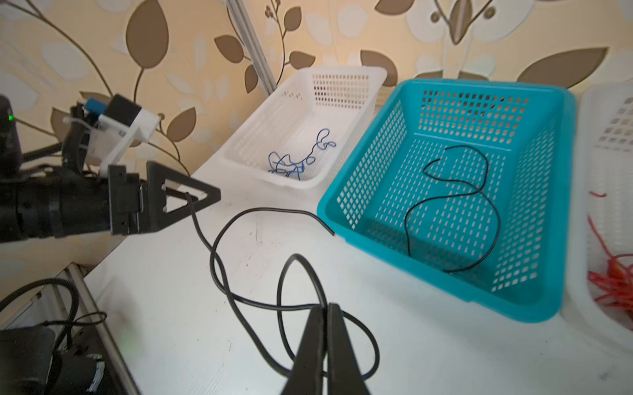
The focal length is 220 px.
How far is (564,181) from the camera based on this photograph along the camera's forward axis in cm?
24.5

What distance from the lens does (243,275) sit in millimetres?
406

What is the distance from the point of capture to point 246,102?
2.564 ft

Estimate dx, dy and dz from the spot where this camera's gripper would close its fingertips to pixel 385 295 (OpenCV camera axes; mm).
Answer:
(93, 89, 230)

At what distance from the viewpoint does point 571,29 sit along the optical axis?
0.346m

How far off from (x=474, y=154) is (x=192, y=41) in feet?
2.418

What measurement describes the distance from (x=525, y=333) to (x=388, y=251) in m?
0.189

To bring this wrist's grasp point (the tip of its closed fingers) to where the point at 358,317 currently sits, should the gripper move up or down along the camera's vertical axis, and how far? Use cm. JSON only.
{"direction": "down", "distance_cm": 11.6}

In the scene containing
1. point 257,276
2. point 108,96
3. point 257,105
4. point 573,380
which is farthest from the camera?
point 257,105

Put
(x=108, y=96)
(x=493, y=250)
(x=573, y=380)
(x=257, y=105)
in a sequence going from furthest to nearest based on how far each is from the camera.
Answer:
(x=257, y=105) → (x=108, y=96) → (x=493, y=250) → (x=573, y=380)

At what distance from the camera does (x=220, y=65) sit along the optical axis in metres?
0.676

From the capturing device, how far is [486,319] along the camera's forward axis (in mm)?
279

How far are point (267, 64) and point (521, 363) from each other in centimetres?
87.4

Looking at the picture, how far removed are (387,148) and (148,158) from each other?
618 mm

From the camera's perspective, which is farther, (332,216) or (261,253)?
(261,253)

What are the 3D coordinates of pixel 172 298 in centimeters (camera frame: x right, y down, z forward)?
(-28.0, 18.4, 41.5)

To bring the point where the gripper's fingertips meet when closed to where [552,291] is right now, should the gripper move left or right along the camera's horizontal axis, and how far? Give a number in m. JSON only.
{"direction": "right", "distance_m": 0.203}

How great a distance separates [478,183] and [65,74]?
0.817 m

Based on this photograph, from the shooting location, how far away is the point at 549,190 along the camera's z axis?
0.847 ft

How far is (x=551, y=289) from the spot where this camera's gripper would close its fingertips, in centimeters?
22.9

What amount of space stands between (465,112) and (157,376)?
669 millimetres

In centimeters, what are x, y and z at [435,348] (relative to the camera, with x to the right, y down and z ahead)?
(14.1, 18.1, 27.5)

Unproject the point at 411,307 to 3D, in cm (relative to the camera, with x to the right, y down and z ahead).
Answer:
(12.5, 14.8, 30.7)

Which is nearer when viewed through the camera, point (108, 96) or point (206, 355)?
point (206, 355)

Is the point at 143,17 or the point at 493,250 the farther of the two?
the point at 143,17

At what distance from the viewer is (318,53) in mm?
624

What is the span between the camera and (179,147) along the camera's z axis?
650mm
